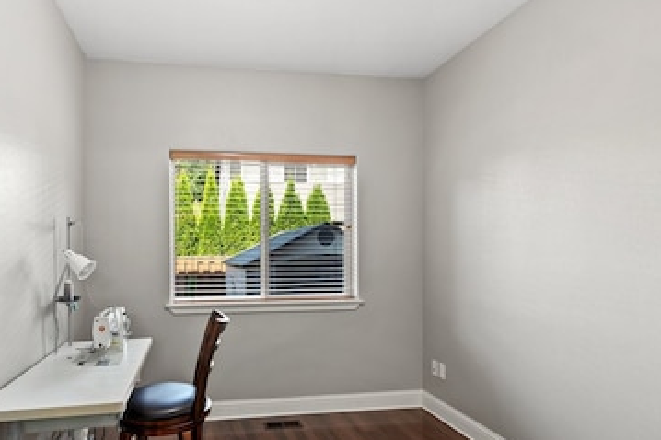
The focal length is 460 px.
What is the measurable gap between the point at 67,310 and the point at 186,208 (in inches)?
45.3

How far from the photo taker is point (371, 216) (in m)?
3.74

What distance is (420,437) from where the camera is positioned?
315 centimetres

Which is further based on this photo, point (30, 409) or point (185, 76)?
point (185, 76)

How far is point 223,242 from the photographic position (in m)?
3.45

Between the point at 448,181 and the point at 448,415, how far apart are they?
170 cm

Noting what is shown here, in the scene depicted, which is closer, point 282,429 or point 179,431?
point 179,431

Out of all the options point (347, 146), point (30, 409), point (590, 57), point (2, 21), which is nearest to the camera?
point (30, 409)

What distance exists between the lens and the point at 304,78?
3.64 metres

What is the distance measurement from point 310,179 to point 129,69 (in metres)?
1.58

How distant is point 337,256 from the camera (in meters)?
3.72

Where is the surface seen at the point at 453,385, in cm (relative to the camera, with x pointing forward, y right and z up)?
(339, 85, -119)

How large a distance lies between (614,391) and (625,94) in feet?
4.34

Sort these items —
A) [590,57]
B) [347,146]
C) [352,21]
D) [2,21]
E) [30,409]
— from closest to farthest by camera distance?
1. [30,409]
2. [2,21]
3. [590,57]
4. [352,21]
5. [347,146]

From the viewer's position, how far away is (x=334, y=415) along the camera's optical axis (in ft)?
11.4

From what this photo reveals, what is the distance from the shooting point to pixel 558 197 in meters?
2.59

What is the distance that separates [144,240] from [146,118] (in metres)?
0.90

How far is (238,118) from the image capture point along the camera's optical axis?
345cm

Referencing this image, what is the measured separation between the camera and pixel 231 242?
3463mm

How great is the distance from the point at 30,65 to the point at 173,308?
1842mm

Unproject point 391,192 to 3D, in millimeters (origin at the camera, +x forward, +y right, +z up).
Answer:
(3806, 447, 214)

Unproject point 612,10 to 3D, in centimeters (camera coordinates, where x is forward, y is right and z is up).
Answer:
(232, 124, 94)

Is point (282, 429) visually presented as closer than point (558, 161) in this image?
No
